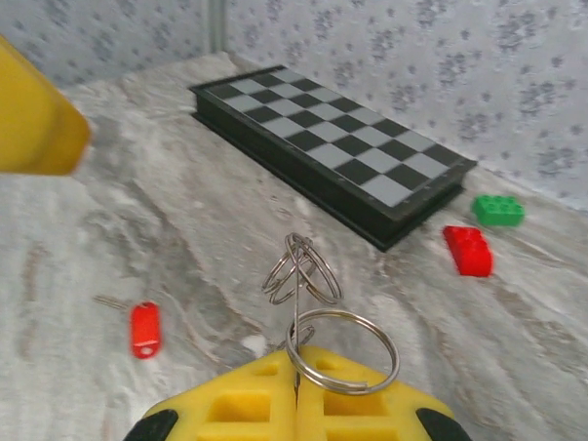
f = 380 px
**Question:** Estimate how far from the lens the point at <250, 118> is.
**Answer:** 19.1 in.

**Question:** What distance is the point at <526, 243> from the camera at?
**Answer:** 16.6 in.

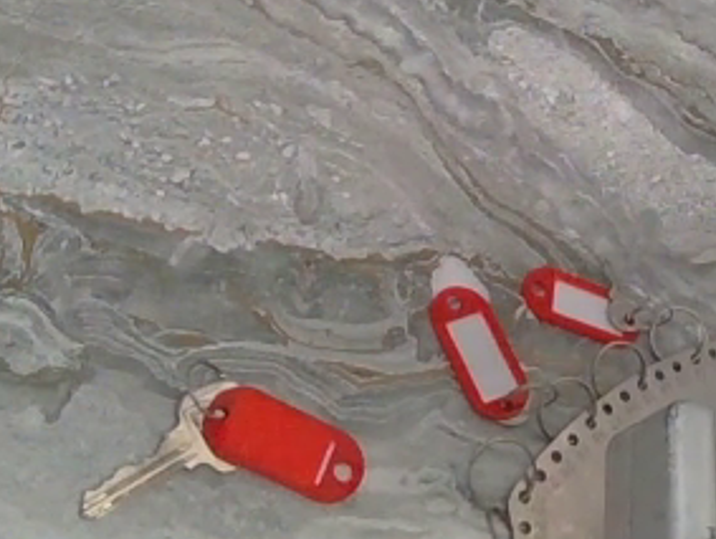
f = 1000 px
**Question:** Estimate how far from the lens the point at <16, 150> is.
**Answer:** 12.4 in.

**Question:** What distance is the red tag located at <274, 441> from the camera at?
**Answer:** 11.5 in.

